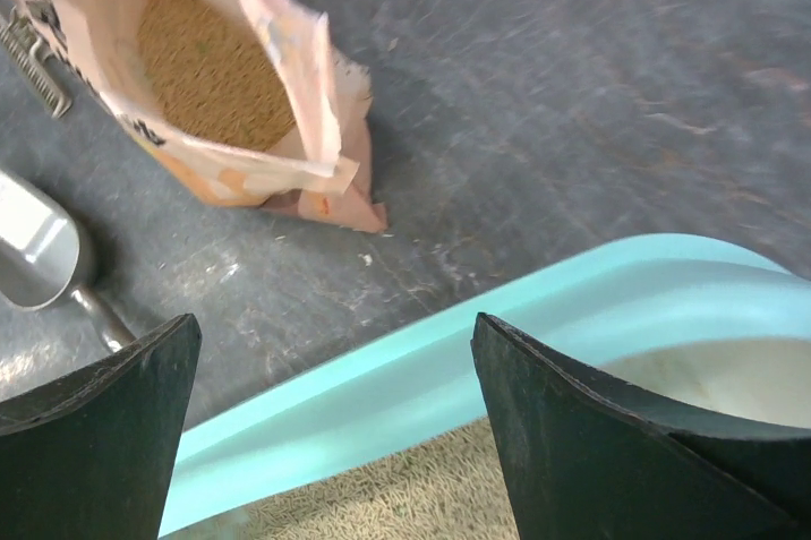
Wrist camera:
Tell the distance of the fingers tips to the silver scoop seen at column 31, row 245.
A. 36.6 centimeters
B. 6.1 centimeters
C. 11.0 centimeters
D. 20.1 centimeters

A

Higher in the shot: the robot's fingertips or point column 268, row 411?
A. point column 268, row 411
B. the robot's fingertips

B

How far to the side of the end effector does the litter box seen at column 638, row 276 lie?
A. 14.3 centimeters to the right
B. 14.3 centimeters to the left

A

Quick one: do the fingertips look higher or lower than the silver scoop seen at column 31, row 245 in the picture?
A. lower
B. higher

A

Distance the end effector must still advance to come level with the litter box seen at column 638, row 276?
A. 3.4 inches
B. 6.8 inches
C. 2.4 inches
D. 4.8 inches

C

